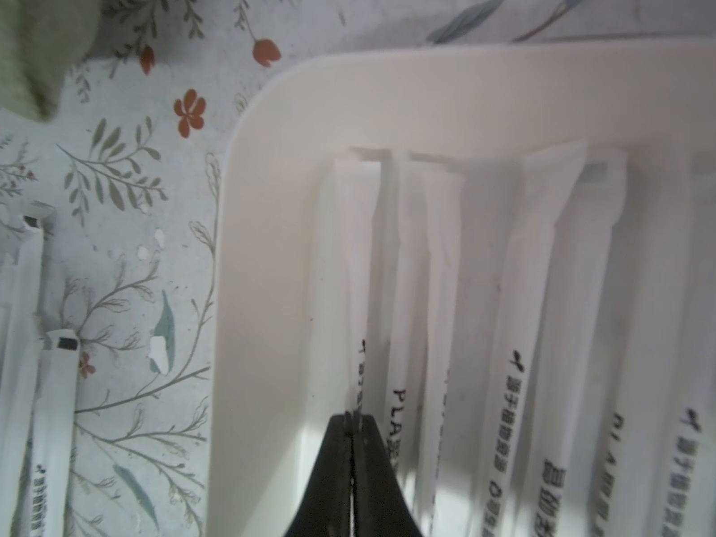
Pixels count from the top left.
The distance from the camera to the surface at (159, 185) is 0.13 m.
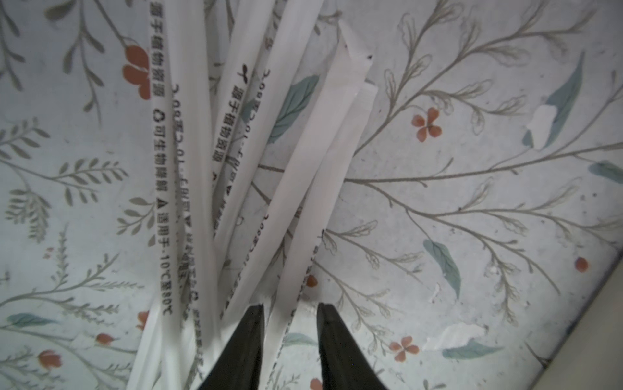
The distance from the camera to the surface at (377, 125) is 0.08 m.
